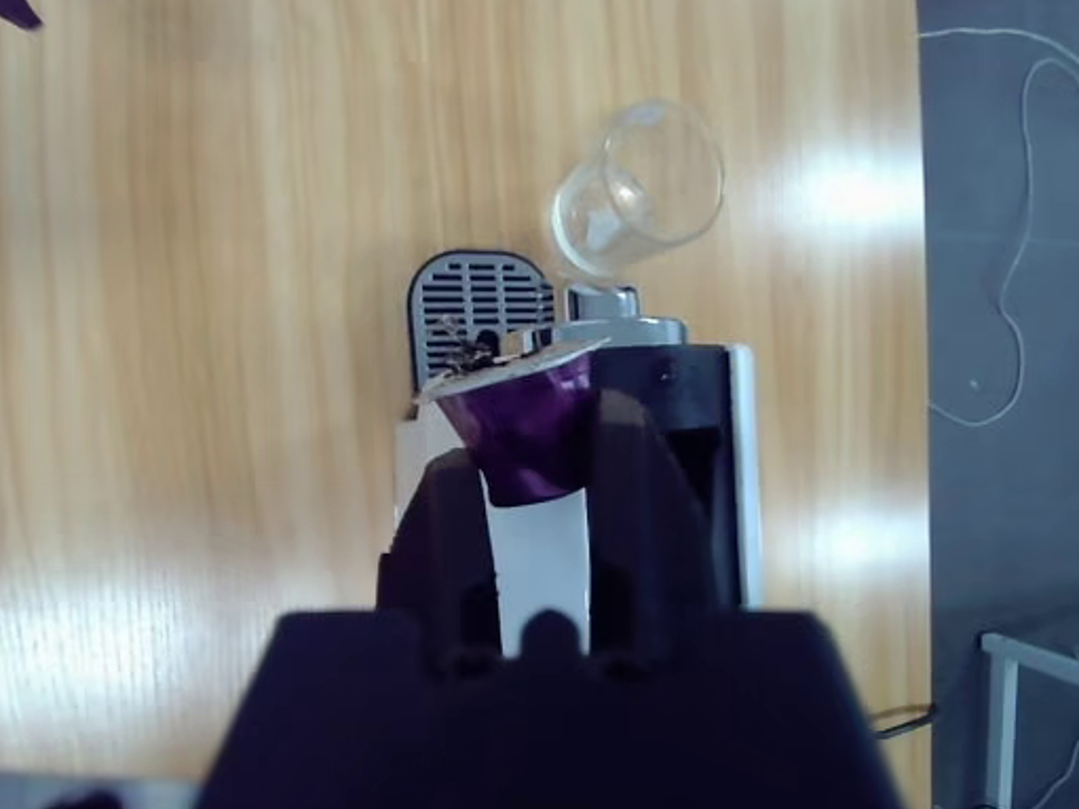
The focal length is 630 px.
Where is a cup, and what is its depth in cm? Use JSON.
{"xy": [647, 193], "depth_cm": 39.7}
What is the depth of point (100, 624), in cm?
31.8
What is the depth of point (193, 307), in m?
0.324
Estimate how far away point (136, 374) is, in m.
0.317
